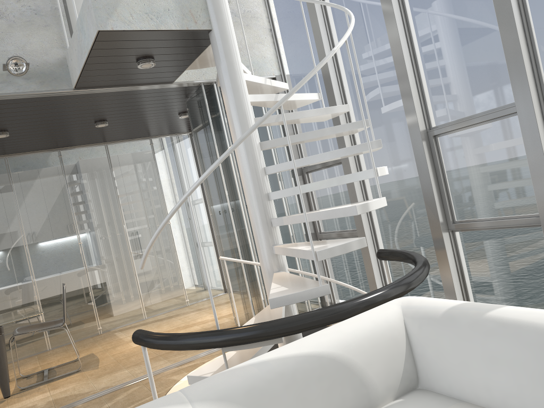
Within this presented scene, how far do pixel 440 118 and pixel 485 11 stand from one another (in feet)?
2.66

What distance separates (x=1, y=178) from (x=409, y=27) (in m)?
5.46

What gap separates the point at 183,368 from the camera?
4334 millimetres

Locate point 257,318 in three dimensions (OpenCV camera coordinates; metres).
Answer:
(-0.10, 0.76, 3.11)

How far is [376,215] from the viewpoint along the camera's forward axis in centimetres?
453

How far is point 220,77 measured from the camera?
11.8 feet

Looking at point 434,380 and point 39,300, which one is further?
point 39,300

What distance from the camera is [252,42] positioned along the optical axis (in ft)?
17.1

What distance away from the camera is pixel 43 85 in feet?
13.5

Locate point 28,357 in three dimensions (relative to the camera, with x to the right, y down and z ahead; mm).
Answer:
(-3213, 2029, 6215)

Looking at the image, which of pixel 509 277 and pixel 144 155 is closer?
pixel 509 277

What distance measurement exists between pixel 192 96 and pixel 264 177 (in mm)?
2089

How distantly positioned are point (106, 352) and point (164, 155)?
3135 millimetres

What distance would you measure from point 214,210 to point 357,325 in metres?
3.40

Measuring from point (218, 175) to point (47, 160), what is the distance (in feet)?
9.90

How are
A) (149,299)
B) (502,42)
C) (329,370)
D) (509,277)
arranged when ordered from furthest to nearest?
(149,299) → (509,277) → (502,42) → (329,370)

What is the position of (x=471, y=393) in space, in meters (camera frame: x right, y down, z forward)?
(0.81, 0.77, 1.90)

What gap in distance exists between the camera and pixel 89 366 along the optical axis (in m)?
5.12

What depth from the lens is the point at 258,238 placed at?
3.59 meters

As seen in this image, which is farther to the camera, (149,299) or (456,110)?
(149,299)

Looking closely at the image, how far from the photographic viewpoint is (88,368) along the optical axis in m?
5.06

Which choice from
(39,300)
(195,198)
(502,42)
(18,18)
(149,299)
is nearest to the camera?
(502,42)

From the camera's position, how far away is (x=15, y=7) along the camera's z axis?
13.3ft
